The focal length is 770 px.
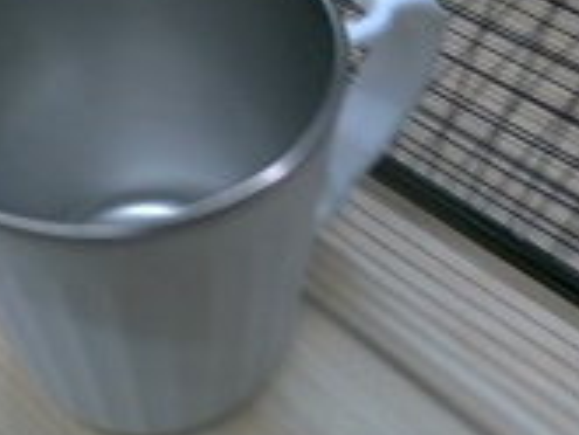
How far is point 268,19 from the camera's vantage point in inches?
6.74

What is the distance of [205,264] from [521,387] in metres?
0.116

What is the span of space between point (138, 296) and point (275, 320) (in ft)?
0.156

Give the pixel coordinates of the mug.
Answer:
(149,201)

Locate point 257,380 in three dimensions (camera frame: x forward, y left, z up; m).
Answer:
(0.193, 0.008, -0.041)

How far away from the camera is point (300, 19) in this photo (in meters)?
0.163

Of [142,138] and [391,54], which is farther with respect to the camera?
[142,138]

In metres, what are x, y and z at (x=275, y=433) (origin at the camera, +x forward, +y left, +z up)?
(0.199, 0.004, -0.055)

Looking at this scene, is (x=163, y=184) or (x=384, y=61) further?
(x=163, y=184)

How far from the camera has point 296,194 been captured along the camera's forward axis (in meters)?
0.135

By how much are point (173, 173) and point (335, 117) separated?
0.090 metres

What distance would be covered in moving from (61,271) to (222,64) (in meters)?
0.082

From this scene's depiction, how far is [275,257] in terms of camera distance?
0.145 meters

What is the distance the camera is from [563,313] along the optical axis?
0.226m

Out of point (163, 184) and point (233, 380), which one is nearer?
point (233, 380)

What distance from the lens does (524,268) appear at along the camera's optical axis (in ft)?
0.765

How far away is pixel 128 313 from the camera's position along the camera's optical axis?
0.136 meters

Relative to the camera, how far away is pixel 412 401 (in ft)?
0.679
